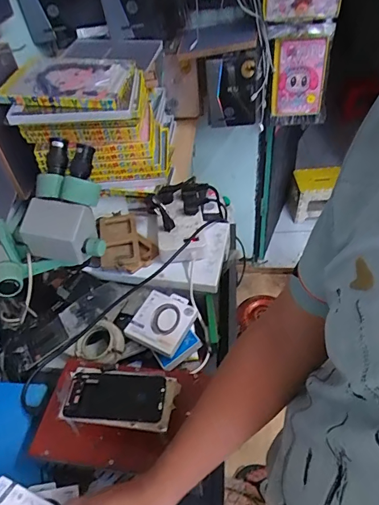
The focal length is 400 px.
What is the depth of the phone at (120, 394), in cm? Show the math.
Edge pixels: (69, 394), (164, 399)
Real size across the view ~ 14.0 cm
Size in pixels = sqrt((164 - 69)**2 + (399 - 394)**2) = 95 px
Distance = focal length * real size / size in pixels = 400 * 14.0 / 95 = 58.9 cm
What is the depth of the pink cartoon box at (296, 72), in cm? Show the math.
Edge pixels: (302, 37), (297, 115)
Real size across the view ~ 23.9 cm
Size in pixels = sqrt((302 - 297)**2 + (115 - 37)**2) = 78 px
Distance = focal length * real size / size in pixels = 400 * 23.9 / 78 = 122.6 cm
